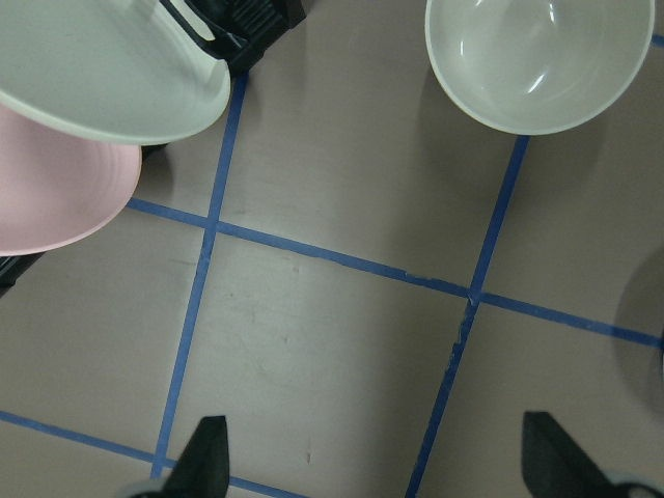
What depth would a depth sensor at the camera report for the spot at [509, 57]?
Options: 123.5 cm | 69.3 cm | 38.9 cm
38.9 cm
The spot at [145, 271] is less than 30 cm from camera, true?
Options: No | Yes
No
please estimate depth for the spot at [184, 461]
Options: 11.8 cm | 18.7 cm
11.8 cm
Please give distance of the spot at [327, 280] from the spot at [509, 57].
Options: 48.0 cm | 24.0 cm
24.0 cm
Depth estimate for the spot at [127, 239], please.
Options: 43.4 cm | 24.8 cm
43.4 cm
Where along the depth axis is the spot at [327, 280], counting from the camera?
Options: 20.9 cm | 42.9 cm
42.9 cm
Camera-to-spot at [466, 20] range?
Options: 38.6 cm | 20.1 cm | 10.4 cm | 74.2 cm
38.6 cm
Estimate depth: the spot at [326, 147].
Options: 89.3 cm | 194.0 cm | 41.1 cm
41.1 cm
